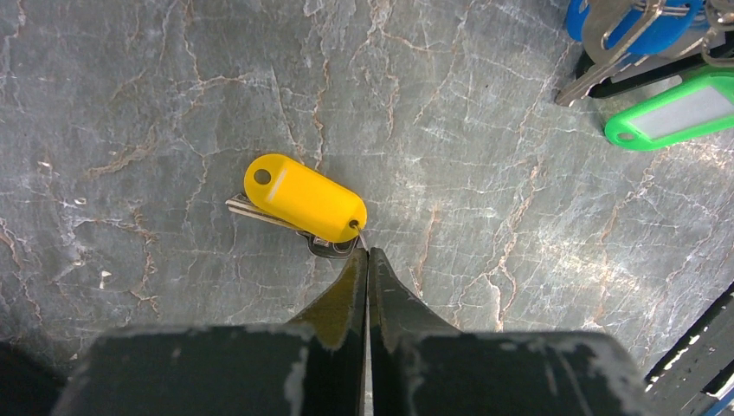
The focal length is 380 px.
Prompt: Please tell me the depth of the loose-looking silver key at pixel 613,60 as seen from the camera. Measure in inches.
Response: about 4.4 inches

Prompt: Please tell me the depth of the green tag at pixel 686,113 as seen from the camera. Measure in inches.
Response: about 4.9 inches

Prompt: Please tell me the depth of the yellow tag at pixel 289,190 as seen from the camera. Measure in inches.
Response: about 5.2 inches

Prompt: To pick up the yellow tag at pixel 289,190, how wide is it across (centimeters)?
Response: about 2.1 centimeters

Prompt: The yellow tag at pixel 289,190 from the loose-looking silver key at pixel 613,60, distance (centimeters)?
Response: about 11.0 centimeters

